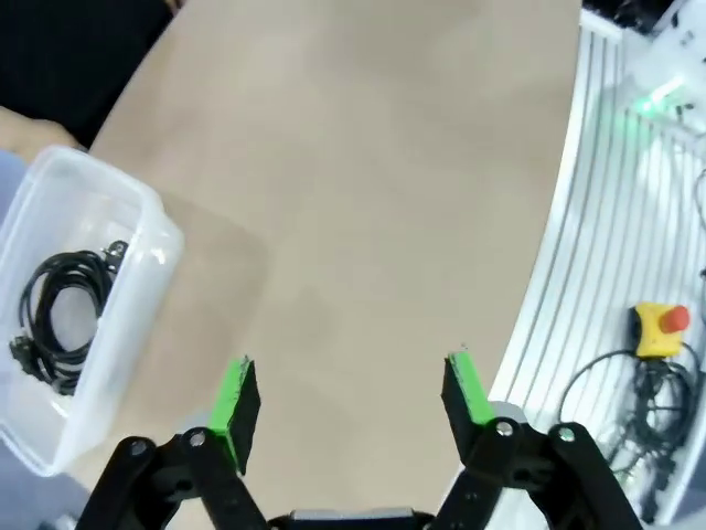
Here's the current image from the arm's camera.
(1) Find the difference in distance from the camera, the point at (637, 261) versus the point at (316, 71). Round it. Spell it out.
Solution: Eight centimetres
(2) The point at (55, 432) and the point at (660, 348): which one is nearer to the camera?
Solution: The point at (55, 432)
(3) Checking: how far is the point at (635, 427) from my camera right now? Round it. Spell it out.
Solution: Forty-seven centimetres
